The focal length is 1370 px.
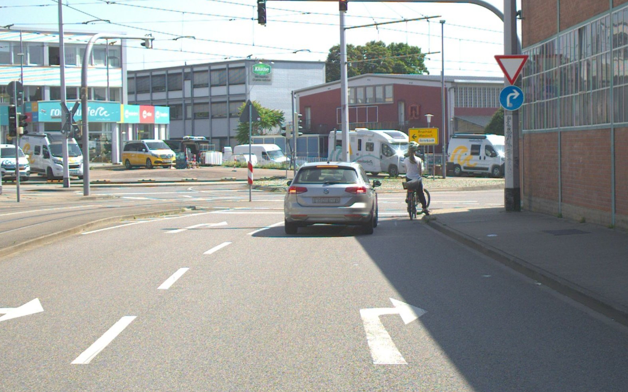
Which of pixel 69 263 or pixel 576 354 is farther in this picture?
pixel 69 263

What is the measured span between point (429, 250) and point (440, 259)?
74.1 inches

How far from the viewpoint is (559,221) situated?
27969mm

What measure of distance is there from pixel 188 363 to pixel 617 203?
1595 centimetres

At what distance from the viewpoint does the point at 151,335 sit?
12.0 metres

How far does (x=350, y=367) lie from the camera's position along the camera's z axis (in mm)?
10108

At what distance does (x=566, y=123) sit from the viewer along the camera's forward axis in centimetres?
2963

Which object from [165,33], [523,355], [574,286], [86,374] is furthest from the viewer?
[165,33]

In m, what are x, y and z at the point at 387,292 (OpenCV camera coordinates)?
(0.84, 1.10, 15.76)

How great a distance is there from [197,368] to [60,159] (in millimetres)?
68408

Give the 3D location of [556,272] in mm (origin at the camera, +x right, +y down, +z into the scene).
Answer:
(3025, 953, 17167)

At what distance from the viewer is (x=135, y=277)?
57.9 feet

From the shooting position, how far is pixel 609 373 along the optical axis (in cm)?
984

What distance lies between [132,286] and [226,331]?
179 inches

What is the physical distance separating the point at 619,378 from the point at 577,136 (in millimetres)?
19249

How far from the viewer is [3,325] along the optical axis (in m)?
12.6

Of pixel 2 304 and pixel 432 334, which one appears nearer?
pixel 432 334

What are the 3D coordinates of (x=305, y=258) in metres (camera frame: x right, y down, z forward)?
(-0.12, 0.95, 20.91)

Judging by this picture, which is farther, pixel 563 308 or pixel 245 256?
pixel 245 256

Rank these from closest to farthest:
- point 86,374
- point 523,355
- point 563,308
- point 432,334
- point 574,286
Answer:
point 86,374 → point 523,355 → point 432,334 → point 563,308 → point 574,286

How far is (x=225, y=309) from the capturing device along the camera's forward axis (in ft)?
46.3

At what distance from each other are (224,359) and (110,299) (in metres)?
4.57

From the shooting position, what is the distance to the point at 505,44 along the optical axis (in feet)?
107
